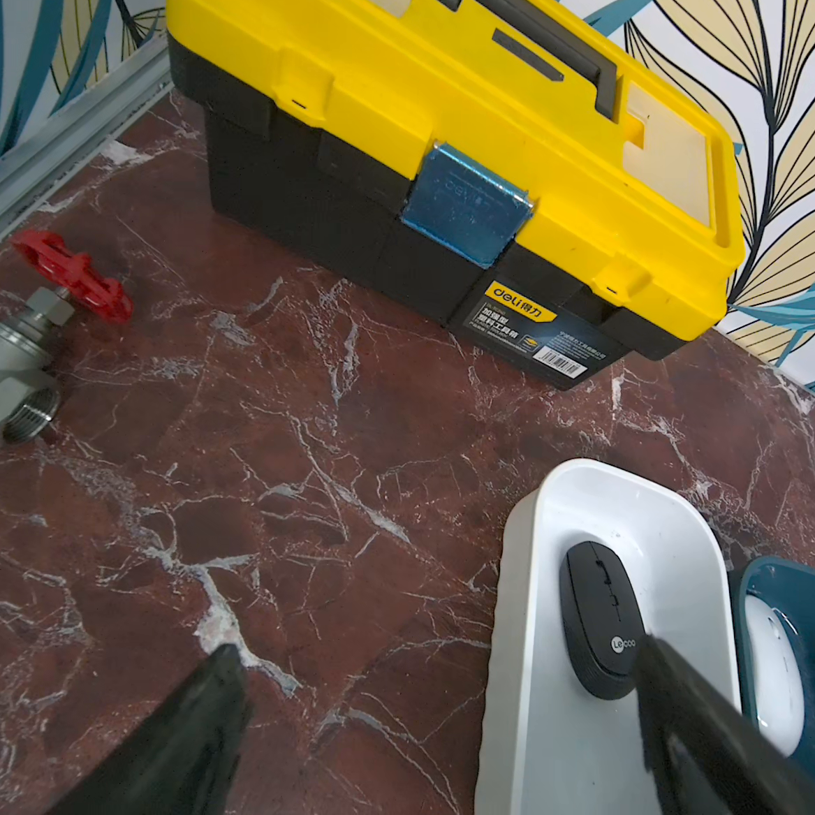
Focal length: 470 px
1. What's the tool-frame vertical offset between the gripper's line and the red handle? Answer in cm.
3.3 cm up.
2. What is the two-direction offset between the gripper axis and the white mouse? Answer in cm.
26.6 cm to the right, 27.2 cm down.
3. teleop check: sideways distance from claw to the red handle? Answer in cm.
19.6 cm to the left.
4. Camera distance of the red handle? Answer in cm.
24.6 cm.
